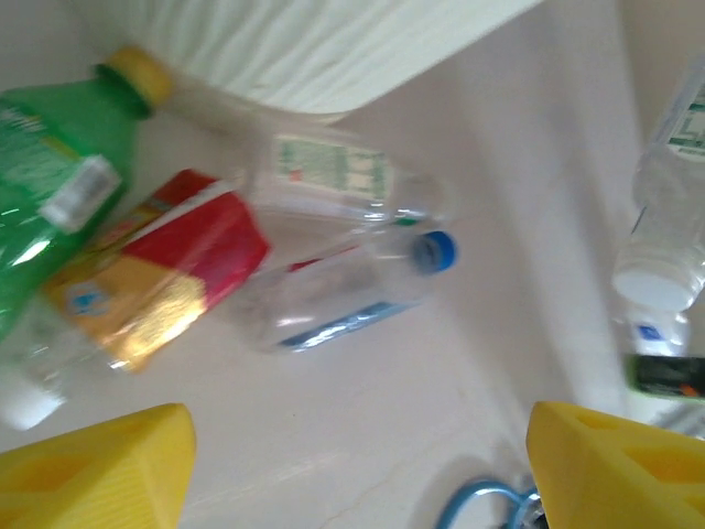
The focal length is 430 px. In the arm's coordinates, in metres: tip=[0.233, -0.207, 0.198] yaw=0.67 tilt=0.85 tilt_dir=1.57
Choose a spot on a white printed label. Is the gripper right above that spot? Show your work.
White printed label: at (77, 201)
Spot straight below the gripper: (172, 376)
Offset right in the picture ~ -0.054 m
Offset up in the picture ~ 0.076 m
Picture right, in the arm's axes = (cos(yaw), sin(yaw)) = (cos(0.67), sin(0.67)) = (0.784, 0.621)
Picture up, in the arm's axes = (-sin(yaw), cos(yaw)) = (-0.621, 0.784)
Move = offset right * picture right + offset up * picture up = -0.054 * (0.784, 0.621) + 0.076 * (-0.621, 0.784) = (-0.090, 0.026) m
Goal = tip + move = (0.233, -0.207) + (-0.090, 0.026) = (0.143, -0.181) m
Distance to move = sqrt((-0.090)**2 + 0.026**2) = 0.094 m
Lined up (within 0.02 m)? 0.094 >= 0.02, so no
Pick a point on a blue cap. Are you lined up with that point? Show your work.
Blue cap: at (434, 247)
Spot straight below the gripper: (172, 376)
Offset right in the picture ~ 0.160 m
Offset up in the picture ~ 0.083 m
Picture right, in the arm's axes = (cos(yaw), sin(yaw)) = (cos(0.67), sin(0.67)) = (0.784, 0.621)
Picture up, in the arm's axes = (-sin(yaw), cos(yaw)) = (-0.621, 0.784)
Move = offset right * picture right + offset up * picture up = 0.160 * (0.784, 0.621) + 0.083 * (-0.621, 0.784) = (0.074, 0.164) m
Goal = tip + move = (0.233, -0.207) + (0.074, 0.164) = (0.307, -0.043) m
Distance to move = sqrt(0.074**2 + 0.164**2) = 0.180 m
Lined up (within 0.02 m)? 0.180 >= 0.02, so no
